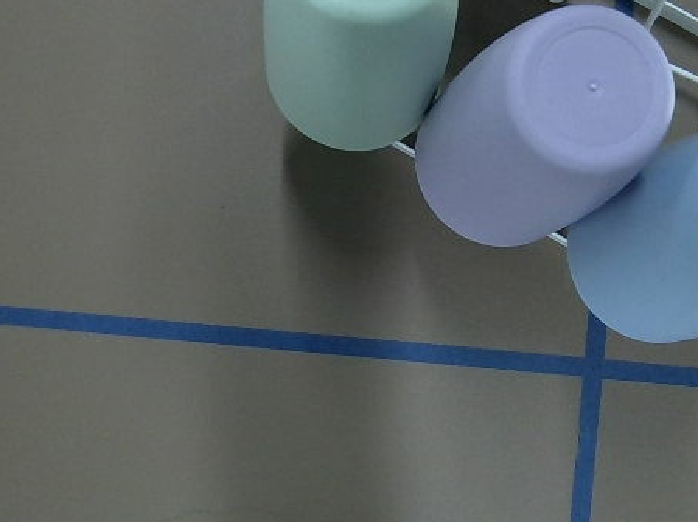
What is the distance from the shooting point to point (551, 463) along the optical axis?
0.363 meters

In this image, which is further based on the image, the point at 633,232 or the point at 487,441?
the point at 487,441

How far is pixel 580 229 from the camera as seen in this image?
11.41 inches

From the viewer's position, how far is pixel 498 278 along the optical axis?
14.47 inches

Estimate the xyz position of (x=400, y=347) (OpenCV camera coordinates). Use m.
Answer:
(0.027, 0.045, 0.372)

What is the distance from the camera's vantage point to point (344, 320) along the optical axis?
1.232ft

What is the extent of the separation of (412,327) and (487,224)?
107 millimetres

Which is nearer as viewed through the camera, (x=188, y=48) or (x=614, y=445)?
(x=614, y=445)

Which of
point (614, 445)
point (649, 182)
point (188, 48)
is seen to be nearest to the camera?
point (649, 182)

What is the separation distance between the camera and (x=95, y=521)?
0.387 metres

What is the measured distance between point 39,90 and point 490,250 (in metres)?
0.255

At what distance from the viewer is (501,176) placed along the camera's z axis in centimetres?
23.4

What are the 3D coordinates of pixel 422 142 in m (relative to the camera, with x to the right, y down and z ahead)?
(0.030, -0.049, 0.296)

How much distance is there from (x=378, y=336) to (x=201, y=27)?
0.189 meters

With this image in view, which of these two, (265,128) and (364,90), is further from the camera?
(265,128)

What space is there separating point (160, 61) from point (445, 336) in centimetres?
20.9

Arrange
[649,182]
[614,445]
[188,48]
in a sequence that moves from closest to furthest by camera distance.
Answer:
[649,182], [614,445], [188,48]

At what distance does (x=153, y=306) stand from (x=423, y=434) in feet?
0.516

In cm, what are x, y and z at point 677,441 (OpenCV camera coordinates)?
(16.8, 9.3, 35.6)

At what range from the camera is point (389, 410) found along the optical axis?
0.372 meters

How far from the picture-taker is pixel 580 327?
0.363 m

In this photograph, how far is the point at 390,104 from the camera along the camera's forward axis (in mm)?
276

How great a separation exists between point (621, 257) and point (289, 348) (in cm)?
18.4
